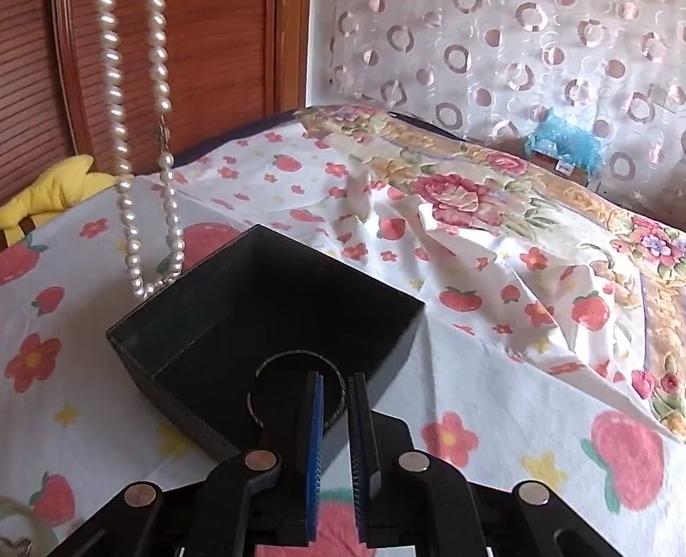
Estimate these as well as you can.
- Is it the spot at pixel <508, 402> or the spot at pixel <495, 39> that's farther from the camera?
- The spot at pixel <495, 39>
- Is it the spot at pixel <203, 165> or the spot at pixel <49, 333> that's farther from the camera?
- The spot at pixel <203, 165>
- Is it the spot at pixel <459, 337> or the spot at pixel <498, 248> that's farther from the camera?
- The spot at pixel <498, 248>
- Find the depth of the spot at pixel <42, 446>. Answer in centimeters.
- 17.3 cm
